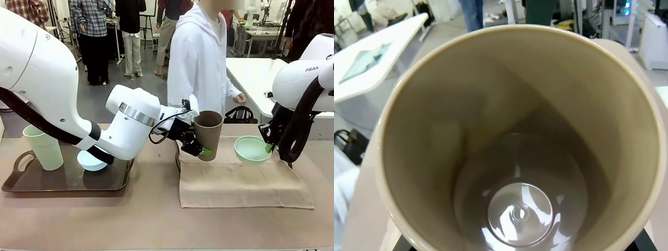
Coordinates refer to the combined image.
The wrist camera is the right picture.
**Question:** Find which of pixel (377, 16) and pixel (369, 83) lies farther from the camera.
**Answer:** pixel (377, 16)

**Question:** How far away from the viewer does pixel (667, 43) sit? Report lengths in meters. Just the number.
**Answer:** 1.4

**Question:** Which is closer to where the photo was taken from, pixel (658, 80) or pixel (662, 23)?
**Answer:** pixel (662, 23)

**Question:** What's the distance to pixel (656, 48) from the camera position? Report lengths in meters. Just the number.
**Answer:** 1.5

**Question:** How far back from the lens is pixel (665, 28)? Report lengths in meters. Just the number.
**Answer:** 1.2

